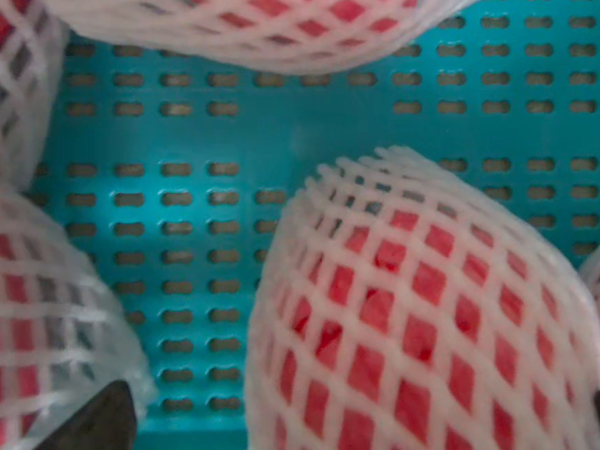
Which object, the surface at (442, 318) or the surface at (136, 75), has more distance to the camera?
surface at (136, 75)
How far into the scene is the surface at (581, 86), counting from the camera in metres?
0.142
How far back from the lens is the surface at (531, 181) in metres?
0.148
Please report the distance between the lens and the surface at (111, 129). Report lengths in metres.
0.157
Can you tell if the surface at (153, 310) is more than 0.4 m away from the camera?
No
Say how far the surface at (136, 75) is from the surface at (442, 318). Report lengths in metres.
0.121
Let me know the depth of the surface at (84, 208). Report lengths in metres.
0.162
